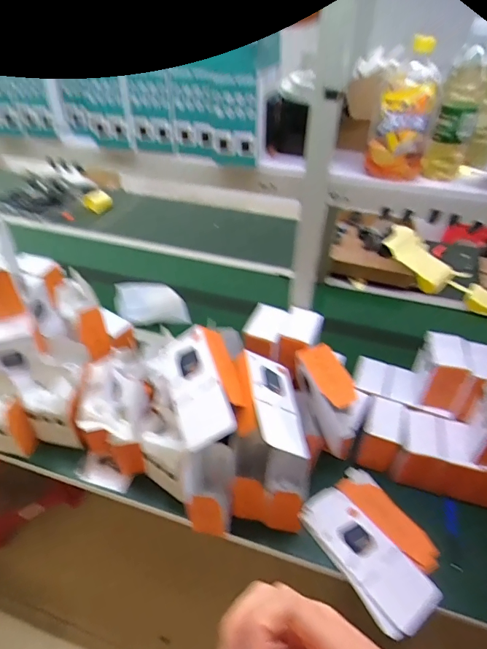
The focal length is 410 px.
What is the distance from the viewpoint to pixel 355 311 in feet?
4.29

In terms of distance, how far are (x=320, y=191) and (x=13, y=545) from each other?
4.766 feet

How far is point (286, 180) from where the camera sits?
2.406 feet

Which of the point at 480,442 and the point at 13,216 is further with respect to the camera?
the point at 13,216

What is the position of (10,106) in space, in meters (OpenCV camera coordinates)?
(-0.466, -0.435, 0.819)

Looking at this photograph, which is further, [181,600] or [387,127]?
[181,600]

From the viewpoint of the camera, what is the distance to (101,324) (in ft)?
2.69

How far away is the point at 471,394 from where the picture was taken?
0.74m

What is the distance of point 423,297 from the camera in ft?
3.94

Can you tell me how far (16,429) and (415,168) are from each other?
34.16 inches

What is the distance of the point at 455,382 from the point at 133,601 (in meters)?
1.23

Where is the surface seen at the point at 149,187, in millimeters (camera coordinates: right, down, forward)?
(-566, -826, 2474)

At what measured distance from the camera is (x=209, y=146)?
75.2 cm

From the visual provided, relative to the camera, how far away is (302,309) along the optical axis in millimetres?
866

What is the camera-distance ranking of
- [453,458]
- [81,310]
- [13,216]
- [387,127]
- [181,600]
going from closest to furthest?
[387,127], [453,458], [81,310], [181,600], [13,216]

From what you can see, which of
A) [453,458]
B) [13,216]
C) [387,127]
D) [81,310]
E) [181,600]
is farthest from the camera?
[13,216]

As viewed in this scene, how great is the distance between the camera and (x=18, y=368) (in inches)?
32.83

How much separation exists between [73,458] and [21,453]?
4.06 inches

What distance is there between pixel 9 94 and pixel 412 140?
760 millimetres

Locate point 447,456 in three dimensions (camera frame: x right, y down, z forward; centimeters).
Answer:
(36.0, 23.3, 72.2)

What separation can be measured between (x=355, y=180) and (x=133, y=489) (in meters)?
0.73

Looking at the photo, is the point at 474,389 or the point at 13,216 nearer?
the point at 474,389

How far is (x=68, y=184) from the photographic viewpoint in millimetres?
1741
